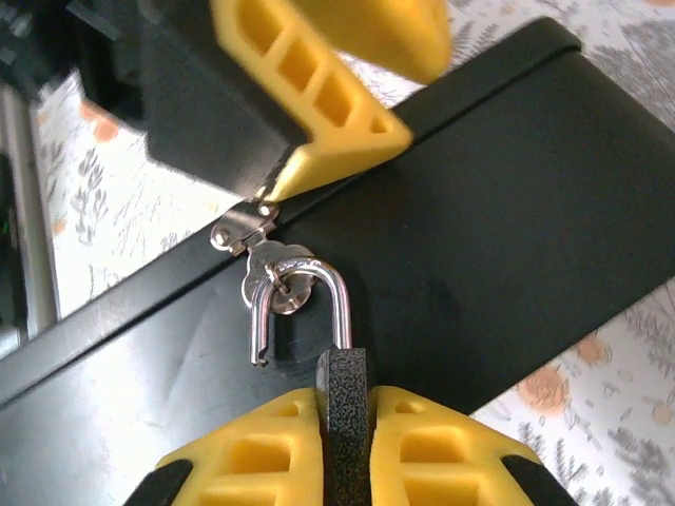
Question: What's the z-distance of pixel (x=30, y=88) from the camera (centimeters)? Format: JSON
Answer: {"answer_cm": 9.9}

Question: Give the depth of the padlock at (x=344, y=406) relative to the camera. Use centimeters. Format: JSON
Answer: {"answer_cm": 7.9}

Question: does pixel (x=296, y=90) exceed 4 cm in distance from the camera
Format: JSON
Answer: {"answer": true}

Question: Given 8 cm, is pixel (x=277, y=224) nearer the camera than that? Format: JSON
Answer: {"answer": false}

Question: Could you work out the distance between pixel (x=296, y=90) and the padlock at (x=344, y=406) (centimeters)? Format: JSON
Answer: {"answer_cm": 6.6}

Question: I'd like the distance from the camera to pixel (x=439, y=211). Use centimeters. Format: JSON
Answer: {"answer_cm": 11.6}

